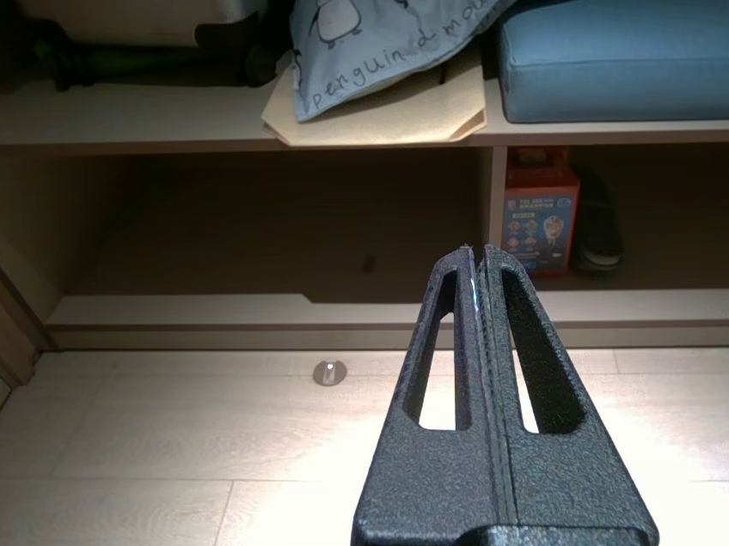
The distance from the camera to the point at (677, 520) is 724 millimetres.
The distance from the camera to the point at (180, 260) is 1136 millimetres.
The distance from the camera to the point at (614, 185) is 1144 millimetres.
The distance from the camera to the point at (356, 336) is 990 millimetres.
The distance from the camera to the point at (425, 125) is 712 millimetres.
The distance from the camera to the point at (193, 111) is 823 millimetres.
